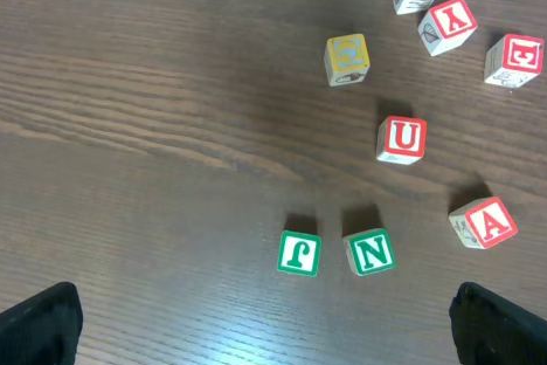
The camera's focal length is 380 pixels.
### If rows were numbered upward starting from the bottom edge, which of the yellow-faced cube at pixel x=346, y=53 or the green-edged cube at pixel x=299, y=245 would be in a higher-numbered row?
the yellow-faced cube

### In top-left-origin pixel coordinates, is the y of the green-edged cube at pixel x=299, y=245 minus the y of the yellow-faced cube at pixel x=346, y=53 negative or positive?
positive

